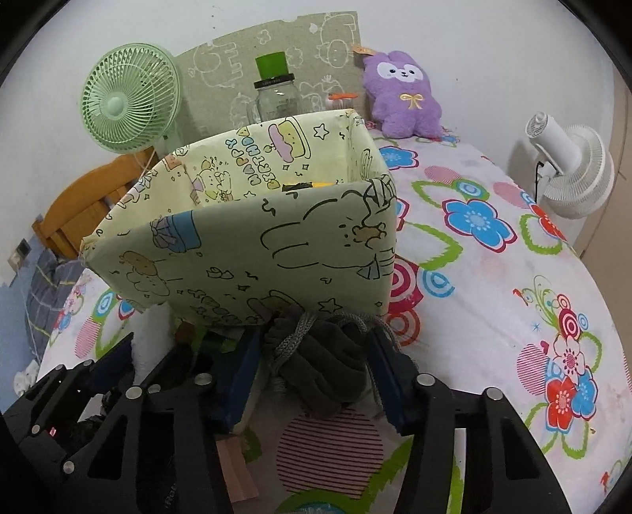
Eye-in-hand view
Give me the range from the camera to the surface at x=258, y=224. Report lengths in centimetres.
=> 9.3 cm
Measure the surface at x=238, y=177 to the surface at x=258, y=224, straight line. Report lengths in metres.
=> 0.163 m
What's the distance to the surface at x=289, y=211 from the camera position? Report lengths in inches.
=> 3.5 in
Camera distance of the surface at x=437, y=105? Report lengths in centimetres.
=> 33.6 cm
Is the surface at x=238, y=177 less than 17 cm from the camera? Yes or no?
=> no
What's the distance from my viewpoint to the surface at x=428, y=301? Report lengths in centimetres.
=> 15.5 cm
